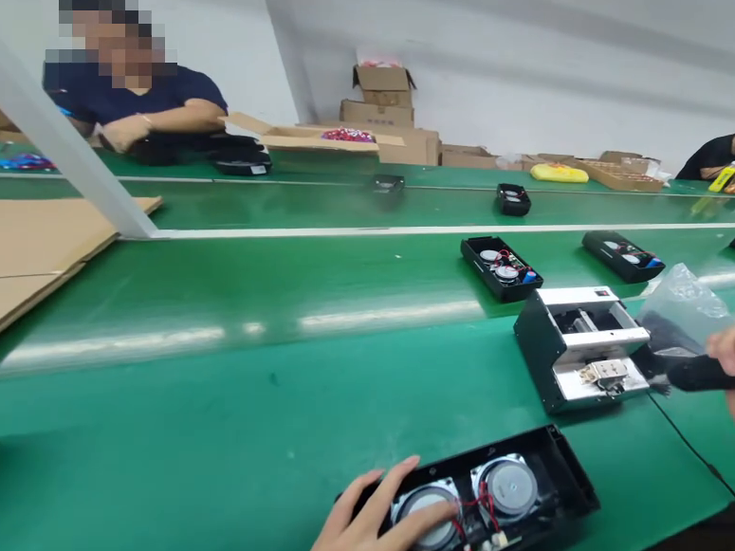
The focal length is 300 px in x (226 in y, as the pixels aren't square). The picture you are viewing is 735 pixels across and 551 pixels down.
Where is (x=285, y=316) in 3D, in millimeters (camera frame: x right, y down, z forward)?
(-127, 94, 622)

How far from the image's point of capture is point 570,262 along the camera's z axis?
61.9 centimetres

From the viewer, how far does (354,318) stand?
0.595m

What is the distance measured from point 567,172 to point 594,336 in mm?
1288

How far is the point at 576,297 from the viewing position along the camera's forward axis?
13.78 inches

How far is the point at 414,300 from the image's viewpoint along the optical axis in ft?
2.003

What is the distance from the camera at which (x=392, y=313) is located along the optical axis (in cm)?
59.1

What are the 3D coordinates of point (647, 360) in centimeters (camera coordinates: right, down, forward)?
(39.6, 17.4, 32.9)

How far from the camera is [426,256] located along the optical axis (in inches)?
27.92

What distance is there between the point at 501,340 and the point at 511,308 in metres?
0.099

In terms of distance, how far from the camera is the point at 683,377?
16.9 cm

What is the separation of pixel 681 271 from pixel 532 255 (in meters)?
0.350

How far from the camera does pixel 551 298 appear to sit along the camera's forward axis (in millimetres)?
355

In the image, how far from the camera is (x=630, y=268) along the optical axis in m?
0.566

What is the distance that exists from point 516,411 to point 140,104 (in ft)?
5.646

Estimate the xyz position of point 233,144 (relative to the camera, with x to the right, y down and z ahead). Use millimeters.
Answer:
(-439, -629, 1351)
